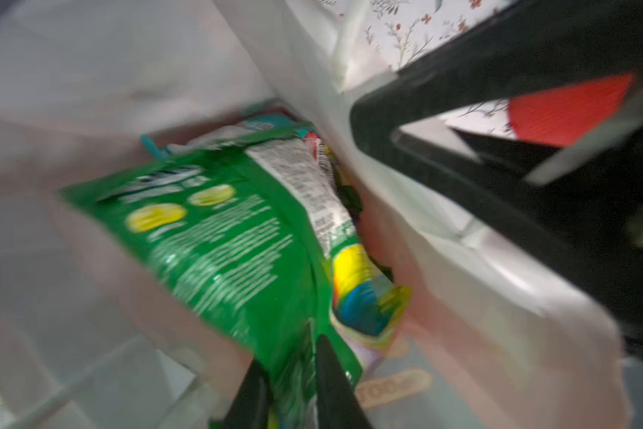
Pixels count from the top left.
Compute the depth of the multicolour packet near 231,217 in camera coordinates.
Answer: By my estimate, the multicolour packet near 231,217 is 0.100 metres from the camera.
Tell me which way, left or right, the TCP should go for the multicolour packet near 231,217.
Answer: The side of the gripper that the multicolour packet near 231,217 is on is the left.
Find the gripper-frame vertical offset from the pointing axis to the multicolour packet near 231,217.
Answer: According to the wrist camera, the multicolour packet near 231,217 sits relative to the claw's center line at 0.041 metres up.
